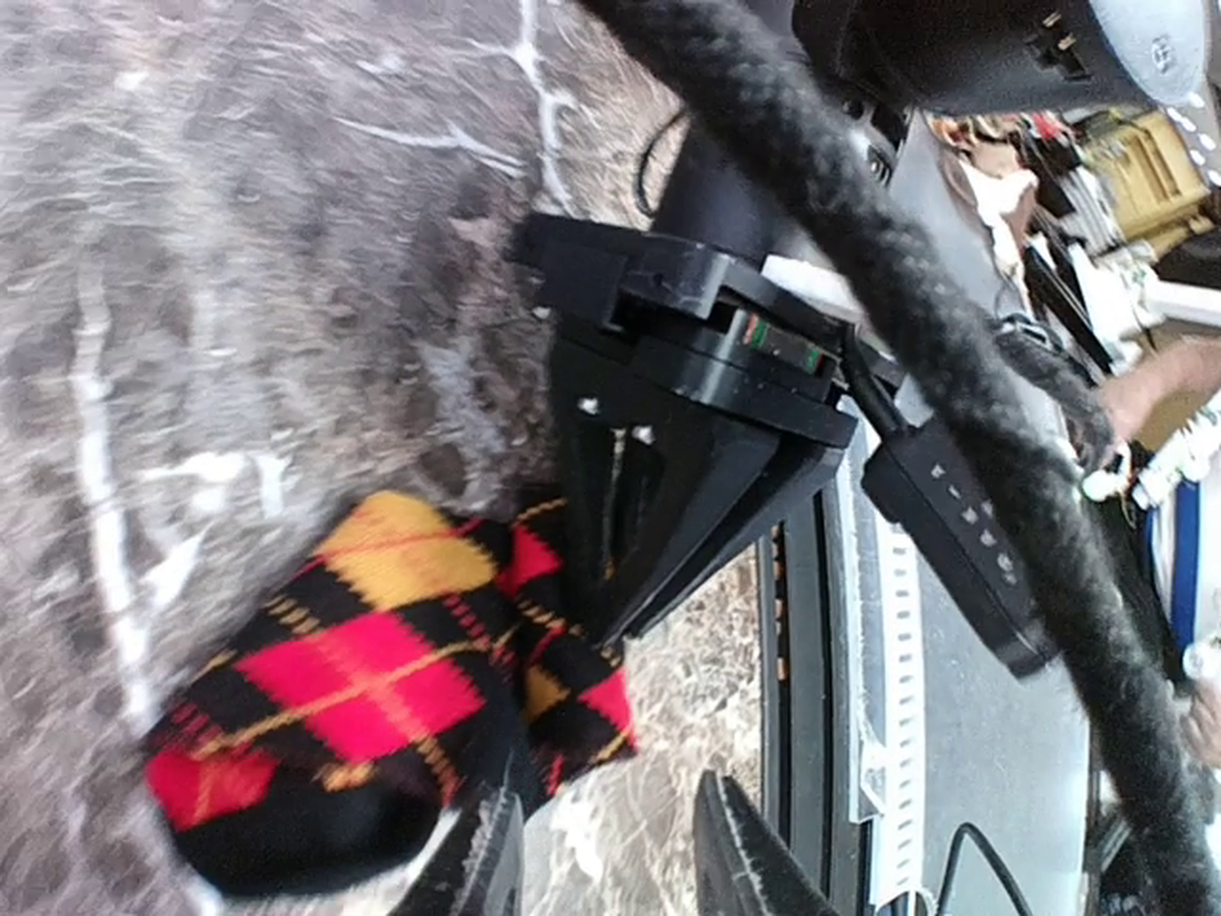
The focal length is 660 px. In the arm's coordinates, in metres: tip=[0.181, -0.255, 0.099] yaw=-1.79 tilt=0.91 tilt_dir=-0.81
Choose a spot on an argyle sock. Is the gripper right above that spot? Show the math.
Argyle sock: at (416, 672)
Spot straight below the gripper: (448, 753)
Error right in the picture: about -0.007 m
Error up in the picture: about 0.020 m
Picture right, in the arm's axes = (cos(yaw), sin(yaw)) = (cos(-1.79), sin(-1.79)) = (-0.217, -0.976)
Picture up, in the arm's axes = (-sin(yaw), cos(yaw)) = (0.976, -0.217)
Move = error right * picture right + error up * picture up = -0.007 * (-0.217, -0.976) + 0.020 * (0.976, -0.217) = (0.021, 0.002) m
New position = tip + move = (0.181, -0.255) + (0.021, 0.002) = (0.202, -0.253) m
Length of the move = sqrt(0.021^2 + 0.002^2) = 0.021 m
Lined up (within 0.02 m)? 0.021 >= 0.02, so no
